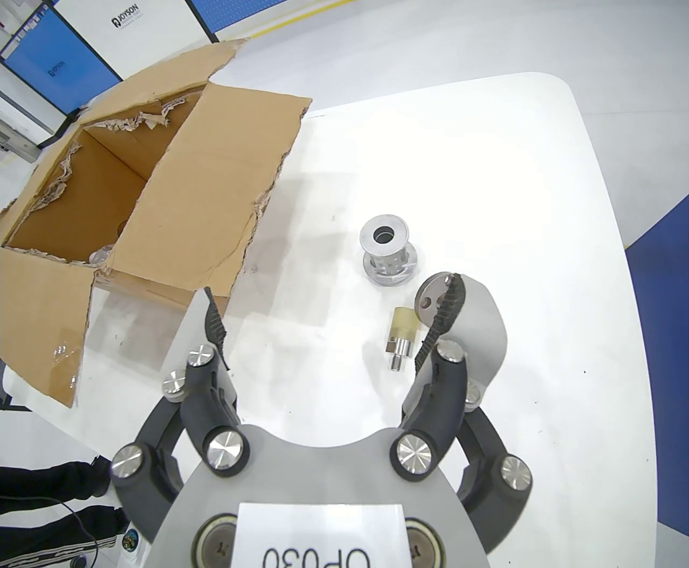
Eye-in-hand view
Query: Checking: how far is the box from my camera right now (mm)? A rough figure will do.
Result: 244mm
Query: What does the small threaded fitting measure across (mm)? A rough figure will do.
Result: 25mm
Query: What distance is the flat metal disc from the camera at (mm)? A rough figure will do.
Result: 241mm
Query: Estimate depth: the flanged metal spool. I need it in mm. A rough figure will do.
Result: 236mm
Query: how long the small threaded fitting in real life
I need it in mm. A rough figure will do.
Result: 64mm
